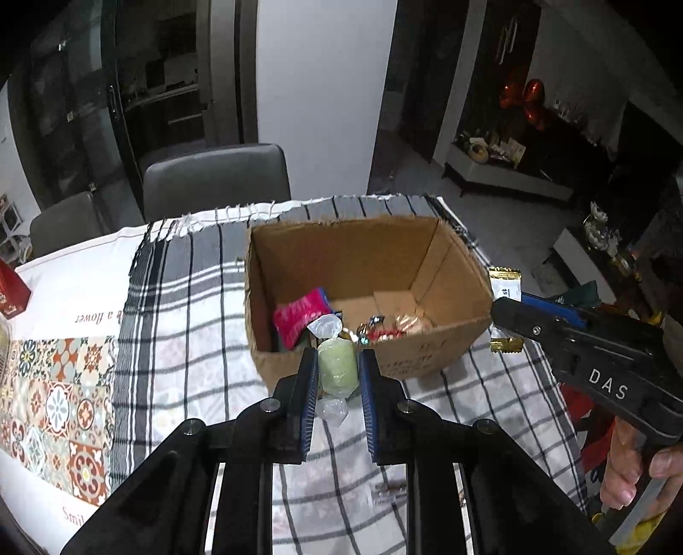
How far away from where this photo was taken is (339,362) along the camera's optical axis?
0.118 m

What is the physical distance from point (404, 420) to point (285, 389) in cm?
4.1

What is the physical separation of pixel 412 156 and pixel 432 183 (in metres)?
0.617

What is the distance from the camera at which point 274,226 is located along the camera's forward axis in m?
0.266

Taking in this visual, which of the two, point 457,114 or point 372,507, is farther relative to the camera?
point 457,114

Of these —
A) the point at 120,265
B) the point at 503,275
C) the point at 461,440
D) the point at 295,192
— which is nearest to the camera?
the point at 461,440

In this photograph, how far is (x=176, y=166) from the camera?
48.4cm

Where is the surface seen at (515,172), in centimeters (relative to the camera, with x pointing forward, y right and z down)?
(190.7, 169.8, -113.0)

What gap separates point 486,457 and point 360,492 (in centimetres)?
26.5

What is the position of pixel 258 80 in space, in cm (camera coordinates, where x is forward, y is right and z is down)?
(83.5, -35.2, -91.9)

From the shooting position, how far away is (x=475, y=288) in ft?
0.856

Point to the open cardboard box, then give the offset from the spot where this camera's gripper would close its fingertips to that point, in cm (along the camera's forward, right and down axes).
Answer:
[366,274], offset (23.0, 3.9, -5.7)

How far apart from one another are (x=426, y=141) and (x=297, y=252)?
113.76 inches

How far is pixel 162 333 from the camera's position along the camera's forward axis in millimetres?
335

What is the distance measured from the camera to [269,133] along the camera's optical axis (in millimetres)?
1069

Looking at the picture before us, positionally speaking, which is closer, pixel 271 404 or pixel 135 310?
pixel 271 404

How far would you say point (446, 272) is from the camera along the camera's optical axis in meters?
0.315

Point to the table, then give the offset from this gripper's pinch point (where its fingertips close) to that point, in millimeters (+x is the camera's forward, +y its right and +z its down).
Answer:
(204, 299), offset (250, -213, -20)

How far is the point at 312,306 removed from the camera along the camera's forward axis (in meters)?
0.325
